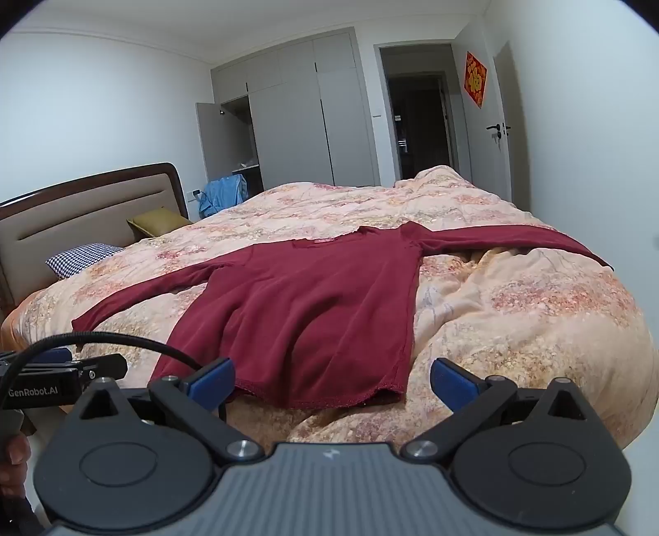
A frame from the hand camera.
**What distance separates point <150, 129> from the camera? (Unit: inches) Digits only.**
85

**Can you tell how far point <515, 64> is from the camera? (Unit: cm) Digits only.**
175

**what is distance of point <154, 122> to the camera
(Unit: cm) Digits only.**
218

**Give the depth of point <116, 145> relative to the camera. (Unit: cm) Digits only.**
181

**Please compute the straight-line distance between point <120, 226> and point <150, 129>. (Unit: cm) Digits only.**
113

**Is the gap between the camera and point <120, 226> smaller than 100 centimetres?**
no

